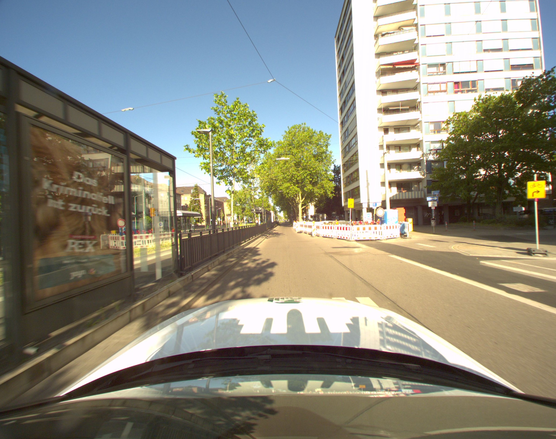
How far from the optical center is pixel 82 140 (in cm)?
256

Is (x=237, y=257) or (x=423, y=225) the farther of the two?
(x=423, y=225)

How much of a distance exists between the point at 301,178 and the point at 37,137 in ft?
130

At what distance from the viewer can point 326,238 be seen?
16.9 m

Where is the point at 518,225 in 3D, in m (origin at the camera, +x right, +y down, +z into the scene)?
(20.33, 0.59, 17.83)

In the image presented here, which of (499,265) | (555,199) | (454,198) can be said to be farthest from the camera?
(555,199)

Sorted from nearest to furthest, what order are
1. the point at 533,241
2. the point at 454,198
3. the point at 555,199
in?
the point at 533,241 < the point at 454,198 < the point at 555,199

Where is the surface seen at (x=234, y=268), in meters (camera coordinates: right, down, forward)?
(-1.51, 1.60, 6.71)

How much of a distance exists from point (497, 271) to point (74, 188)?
9152 millimetres

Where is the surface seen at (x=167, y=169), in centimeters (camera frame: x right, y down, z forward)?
(-245, -104, 447)

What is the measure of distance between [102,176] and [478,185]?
2888 centimetres

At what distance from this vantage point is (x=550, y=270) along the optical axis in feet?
18.6

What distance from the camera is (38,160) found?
210 centimetres

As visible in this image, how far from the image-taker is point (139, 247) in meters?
14.7

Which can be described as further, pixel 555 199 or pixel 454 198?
pixel 555 199

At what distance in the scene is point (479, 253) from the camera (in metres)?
8.40

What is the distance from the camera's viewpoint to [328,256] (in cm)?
869

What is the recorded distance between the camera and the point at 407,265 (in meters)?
6.71

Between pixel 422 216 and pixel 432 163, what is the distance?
7469 mm

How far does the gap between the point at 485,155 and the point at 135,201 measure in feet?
234

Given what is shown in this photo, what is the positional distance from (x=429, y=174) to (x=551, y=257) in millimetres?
25973

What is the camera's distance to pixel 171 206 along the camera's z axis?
15.2ft

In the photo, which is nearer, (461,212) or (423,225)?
(423,225)
